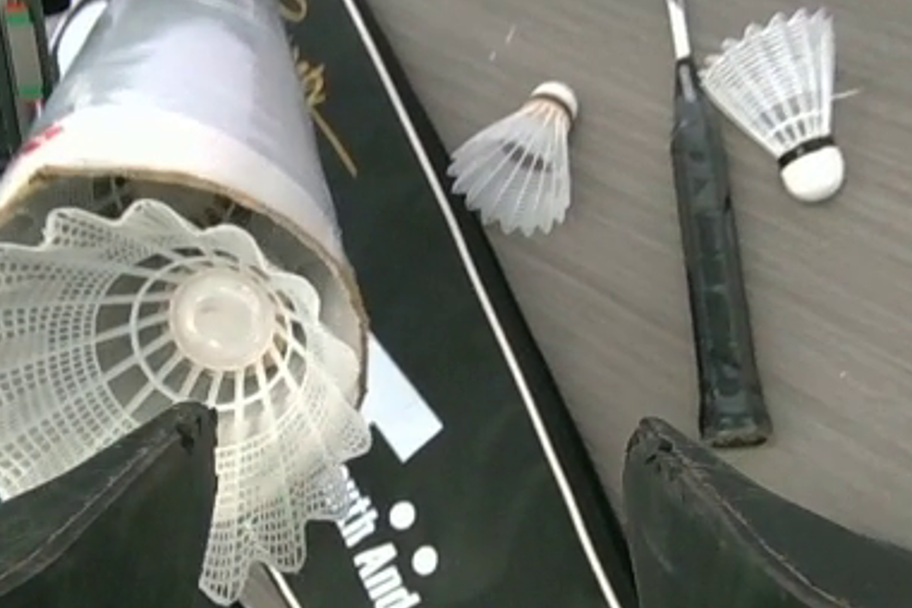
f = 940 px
[INFO] the white shuttlecock at (767, 77) lateral side relative to the gripper: right
[INFO] the white shuttlecock at (767, 77) approach depth from the gripper tips: 10.8 inches
